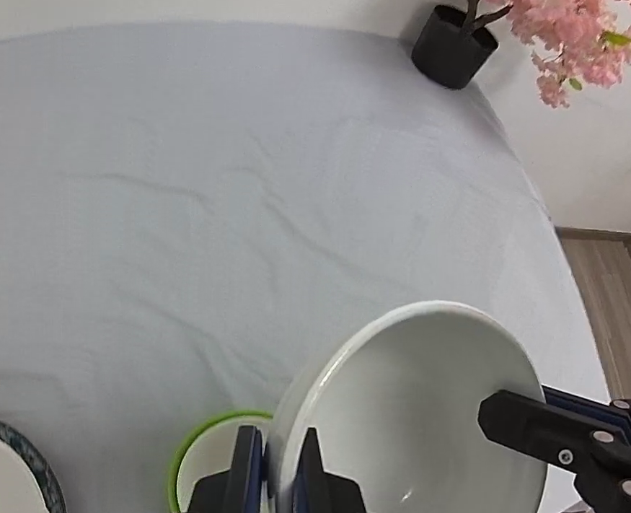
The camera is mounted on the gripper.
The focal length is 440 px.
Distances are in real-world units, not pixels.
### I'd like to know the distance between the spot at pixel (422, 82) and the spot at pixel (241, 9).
30.7 cm

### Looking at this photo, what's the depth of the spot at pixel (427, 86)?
68.0 cm

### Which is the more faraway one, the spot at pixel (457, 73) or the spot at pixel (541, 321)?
The spot at pixel (457, 73)

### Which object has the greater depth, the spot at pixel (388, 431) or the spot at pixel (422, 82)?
The spot at pixel (422, 82)

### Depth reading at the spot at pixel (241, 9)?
61.1 cm

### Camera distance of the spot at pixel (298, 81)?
58.9 cm

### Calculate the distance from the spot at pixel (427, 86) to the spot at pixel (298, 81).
22.8 cm

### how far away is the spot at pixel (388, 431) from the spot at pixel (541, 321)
44.2 cm

